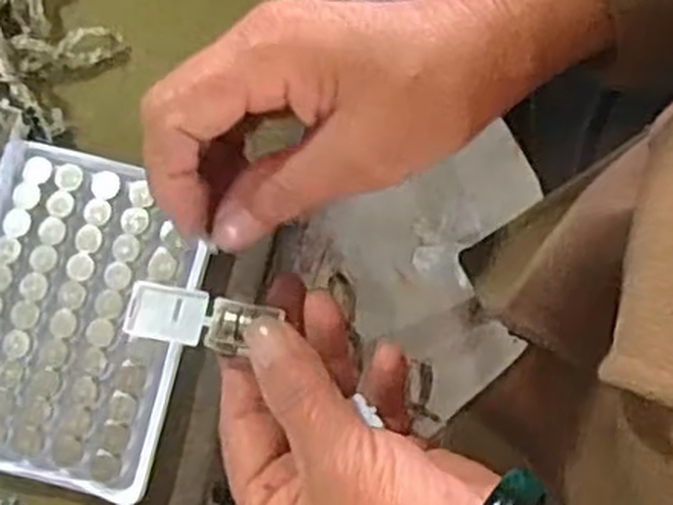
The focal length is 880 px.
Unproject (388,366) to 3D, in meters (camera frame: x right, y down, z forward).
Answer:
(0.018, 0.039, 0.303)

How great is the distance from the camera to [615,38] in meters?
0.288

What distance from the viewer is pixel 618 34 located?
287 mm

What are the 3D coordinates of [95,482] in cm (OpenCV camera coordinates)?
(-9.1, 8.7, 34.1)

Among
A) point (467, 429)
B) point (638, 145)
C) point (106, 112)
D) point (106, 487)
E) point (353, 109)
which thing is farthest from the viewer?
point (467, 429)

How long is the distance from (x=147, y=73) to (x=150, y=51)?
1.0 cm

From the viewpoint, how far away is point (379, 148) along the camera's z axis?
0.274 m

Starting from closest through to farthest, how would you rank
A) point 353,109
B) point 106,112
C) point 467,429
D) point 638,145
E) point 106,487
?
1. point 353,109
2. point 106,487
3. point 106,112
4. point 638,145
5. point 467,429

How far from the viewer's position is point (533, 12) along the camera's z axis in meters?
0.279

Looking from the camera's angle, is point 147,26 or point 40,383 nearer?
point 40,383

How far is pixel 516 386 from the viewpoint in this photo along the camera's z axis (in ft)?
1.468

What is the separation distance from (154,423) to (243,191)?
0.114 metres

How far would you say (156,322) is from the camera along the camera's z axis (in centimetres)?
31.4

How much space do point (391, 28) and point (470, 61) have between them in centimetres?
2.7

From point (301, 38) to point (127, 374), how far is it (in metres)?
0.156

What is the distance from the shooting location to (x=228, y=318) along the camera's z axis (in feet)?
1.033

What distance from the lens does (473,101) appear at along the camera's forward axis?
0.281 m

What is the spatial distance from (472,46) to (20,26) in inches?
8.43

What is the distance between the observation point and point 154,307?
31.5 centimetres

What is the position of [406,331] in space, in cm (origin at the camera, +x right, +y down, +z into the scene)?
(8.4, 9.4, 104.0)

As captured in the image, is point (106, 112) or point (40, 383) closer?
point (40, 383)

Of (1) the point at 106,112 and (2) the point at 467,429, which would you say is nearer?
(1) the point at 106,112

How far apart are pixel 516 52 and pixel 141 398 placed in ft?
0.632
